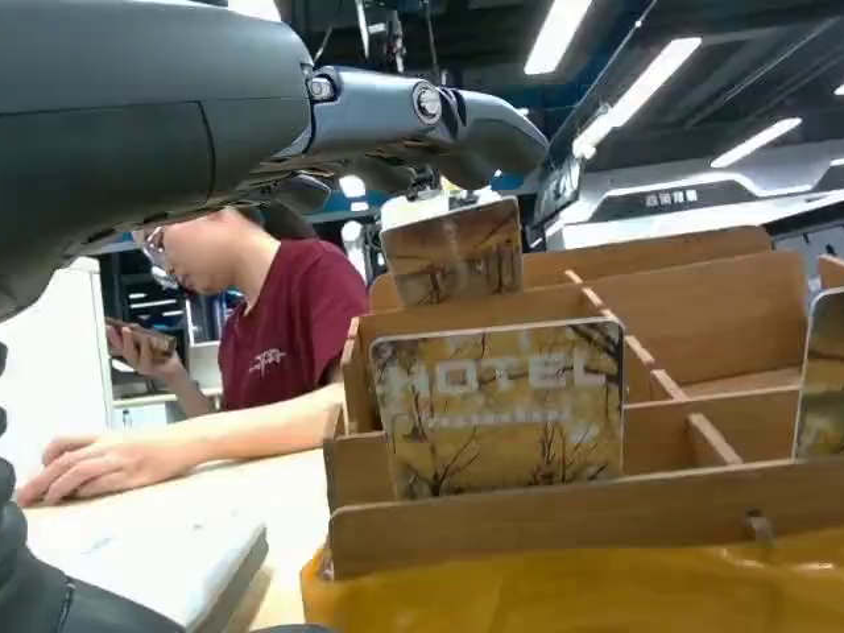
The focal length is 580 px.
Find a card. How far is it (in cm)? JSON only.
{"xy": [500, 396], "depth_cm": 11.9}
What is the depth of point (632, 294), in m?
0.235
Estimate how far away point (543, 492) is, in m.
0.120
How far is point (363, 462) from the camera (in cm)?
14.5
